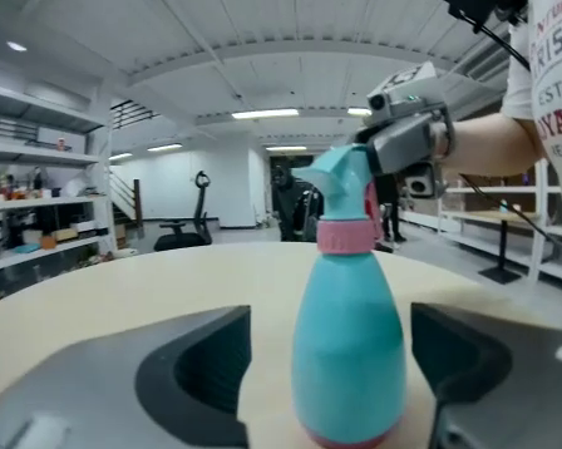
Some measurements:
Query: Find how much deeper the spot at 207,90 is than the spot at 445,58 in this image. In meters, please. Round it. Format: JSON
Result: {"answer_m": 1.6}
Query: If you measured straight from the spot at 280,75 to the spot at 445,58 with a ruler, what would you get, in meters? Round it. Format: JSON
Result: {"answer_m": 2.5}
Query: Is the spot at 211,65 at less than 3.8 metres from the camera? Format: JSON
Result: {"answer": true}
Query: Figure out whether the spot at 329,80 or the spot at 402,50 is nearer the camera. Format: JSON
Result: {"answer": "spot at 402,50"}
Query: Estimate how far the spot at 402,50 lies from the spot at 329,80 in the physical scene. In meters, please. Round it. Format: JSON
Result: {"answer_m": 1.3}
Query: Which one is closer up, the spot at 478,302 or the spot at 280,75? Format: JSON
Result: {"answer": "spot at 478,302"}
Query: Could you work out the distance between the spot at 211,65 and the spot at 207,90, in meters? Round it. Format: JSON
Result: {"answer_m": 0.8}
